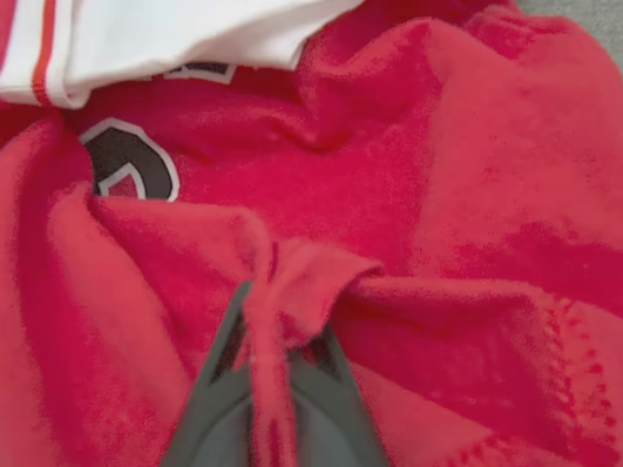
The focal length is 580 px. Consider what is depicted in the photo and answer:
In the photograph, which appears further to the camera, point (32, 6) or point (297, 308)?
point (32, 6)

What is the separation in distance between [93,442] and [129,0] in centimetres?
11.2

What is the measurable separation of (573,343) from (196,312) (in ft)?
0.23

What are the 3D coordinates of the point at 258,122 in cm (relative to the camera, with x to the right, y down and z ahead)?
(-1.5, -3.2, 16.8)

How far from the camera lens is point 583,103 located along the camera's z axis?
0.13 metres

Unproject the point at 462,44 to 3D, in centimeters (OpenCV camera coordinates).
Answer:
(3.5, -4.4, 14.0)

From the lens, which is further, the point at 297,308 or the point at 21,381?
the point at 21,381

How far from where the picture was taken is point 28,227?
137mm

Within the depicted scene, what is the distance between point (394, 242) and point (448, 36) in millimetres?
51

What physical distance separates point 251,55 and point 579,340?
4.11 inches

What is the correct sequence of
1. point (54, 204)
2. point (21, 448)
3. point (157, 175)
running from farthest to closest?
point (157, 175), point (54, 204), point (21, 448)

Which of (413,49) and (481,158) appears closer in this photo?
(481,158)

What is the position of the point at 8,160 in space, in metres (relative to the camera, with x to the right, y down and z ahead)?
(-0.079, -0.019, 0.145)

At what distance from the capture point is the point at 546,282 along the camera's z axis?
115 millimetres

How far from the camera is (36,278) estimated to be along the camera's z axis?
0.13m

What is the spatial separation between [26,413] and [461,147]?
0.349ft

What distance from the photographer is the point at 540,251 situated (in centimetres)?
11.6

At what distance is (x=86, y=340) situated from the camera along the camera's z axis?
12.3 cm

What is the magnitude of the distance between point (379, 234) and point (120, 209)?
6.5 centimetres

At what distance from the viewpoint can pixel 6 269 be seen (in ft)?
0.41

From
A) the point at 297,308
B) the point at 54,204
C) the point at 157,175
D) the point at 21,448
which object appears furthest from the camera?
the point at 157,175

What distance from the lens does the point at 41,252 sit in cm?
13.5

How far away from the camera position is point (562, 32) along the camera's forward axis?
0.471 ft
